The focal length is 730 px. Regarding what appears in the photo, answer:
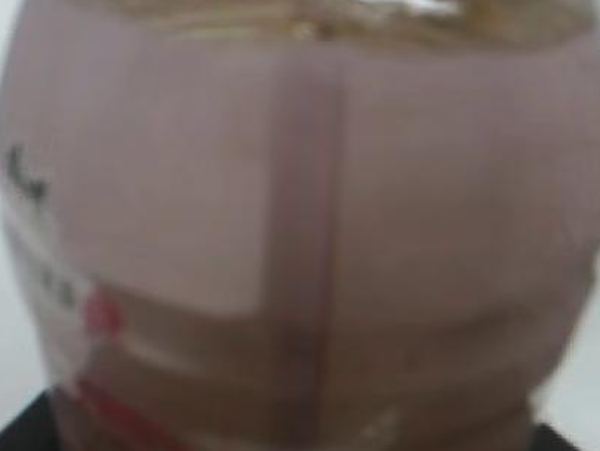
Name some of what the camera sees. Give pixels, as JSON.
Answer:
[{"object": "bottle", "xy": [300, 254]}]

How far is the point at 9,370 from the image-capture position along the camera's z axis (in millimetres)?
230

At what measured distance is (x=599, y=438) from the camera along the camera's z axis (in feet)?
0.736

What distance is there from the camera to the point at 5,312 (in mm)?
251

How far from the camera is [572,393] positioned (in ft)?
0.781

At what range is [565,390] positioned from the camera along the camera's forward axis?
239 millimetres

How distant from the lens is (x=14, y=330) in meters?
0.244
